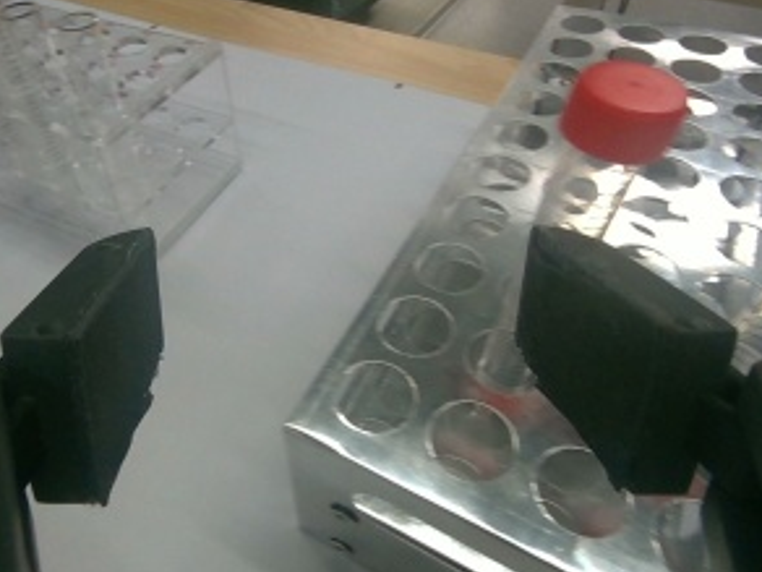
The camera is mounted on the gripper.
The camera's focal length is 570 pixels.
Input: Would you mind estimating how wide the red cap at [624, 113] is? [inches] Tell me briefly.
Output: For the red cap at [624, 113], the width is 0.8 in.
